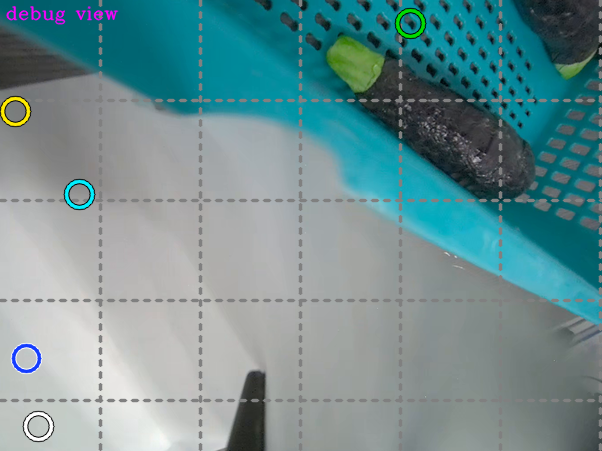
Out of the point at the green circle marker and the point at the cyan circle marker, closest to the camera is the point at the cyan circle marker.
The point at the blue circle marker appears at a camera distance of 0.129 metres.
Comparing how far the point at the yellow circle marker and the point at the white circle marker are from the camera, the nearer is the point at the yellow circle marker.
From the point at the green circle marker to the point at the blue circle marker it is 0.256 metres.
